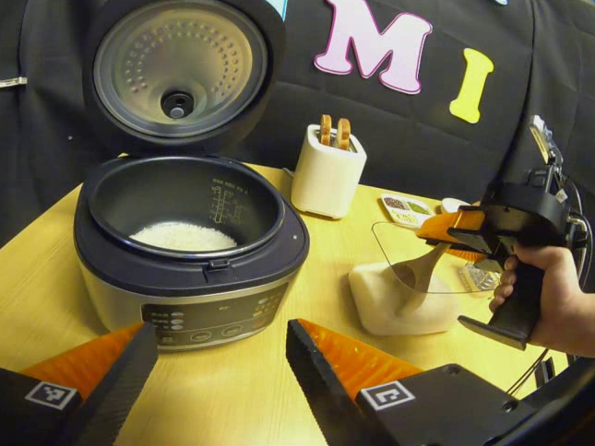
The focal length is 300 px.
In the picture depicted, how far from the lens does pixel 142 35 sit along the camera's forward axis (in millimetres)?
217

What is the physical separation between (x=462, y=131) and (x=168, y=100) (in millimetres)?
953

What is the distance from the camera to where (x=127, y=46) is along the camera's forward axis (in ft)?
0.723

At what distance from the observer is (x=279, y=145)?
809 millimetres

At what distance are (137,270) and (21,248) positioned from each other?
12.19 inches

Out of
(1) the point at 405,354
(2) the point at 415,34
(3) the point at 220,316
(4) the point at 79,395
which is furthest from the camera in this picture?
(2) the point at 415,34

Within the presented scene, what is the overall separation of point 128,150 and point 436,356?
538mm

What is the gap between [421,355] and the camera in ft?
1.175

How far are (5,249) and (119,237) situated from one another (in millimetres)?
305

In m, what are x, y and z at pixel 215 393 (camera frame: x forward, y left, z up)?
(0.249, 0.069, -0.203)

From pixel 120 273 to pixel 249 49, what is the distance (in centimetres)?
30.0

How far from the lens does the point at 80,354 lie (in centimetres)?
8.7

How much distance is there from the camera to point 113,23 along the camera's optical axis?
0.181m

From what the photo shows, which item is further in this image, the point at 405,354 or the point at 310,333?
the point at 405,354

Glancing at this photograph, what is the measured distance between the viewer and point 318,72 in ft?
2.352

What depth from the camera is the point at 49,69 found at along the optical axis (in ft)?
1.654

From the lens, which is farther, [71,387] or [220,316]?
[220,316]

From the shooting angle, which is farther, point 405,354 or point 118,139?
point 405,354

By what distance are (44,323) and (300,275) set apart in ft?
1.208

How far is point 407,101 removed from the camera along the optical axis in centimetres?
79.5

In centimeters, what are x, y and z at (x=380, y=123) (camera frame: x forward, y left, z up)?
(81.7, -26.3, 32.5)

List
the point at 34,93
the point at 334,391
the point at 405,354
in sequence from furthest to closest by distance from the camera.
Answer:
the point at 34,93 > the point at 405,354 > the point at 334,391

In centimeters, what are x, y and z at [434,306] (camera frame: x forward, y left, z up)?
(40.4, -21.8, -14.6)
